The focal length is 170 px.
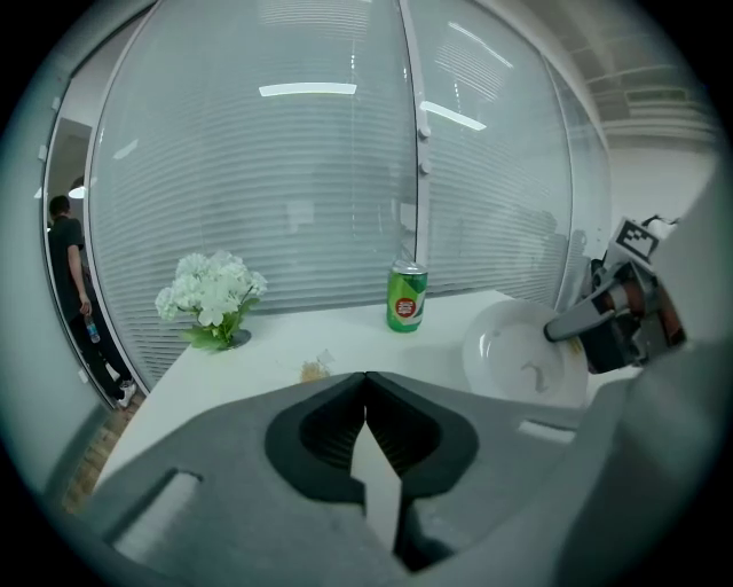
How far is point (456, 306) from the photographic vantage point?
0.396m

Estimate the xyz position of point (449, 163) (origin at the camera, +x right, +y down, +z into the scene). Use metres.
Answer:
(0.231, -0.358, 0.390)

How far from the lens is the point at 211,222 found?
30.4cm

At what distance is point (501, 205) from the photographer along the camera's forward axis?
1.536 feet

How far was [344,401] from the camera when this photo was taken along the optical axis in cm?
7.6

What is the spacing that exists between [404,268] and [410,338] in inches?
4.65

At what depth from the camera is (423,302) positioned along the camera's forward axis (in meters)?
0.278

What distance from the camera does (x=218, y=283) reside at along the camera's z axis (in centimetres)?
17.9

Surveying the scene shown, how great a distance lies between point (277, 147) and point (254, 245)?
0.232 meters

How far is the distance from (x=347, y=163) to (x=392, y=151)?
117mm

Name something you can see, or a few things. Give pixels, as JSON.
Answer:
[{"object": "plate", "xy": [519, 358]}, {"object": "person", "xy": [64, 255]}, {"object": "sponge", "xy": [314, 370]}]

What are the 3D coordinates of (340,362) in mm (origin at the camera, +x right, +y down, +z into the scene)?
(-37, 101, 230)

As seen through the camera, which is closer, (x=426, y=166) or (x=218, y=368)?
(x=218, y=368)

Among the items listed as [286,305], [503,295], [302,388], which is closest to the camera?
[302,388]

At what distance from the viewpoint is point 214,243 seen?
322 mm

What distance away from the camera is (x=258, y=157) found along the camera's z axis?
288 millimetres

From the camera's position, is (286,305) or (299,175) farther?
(286,305)

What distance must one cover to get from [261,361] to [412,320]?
0.245m
